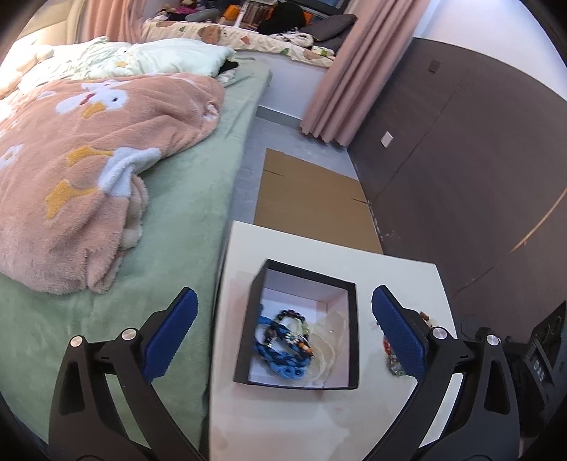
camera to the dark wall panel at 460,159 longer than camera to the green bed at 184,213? yes
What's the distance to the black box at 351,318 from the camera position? 21 cm
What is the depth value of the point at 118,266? 19 cm
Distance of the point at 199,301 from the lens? 22 cm
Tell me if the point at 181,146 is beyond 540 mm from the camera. no
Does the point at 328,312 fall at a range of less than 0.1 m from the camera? no
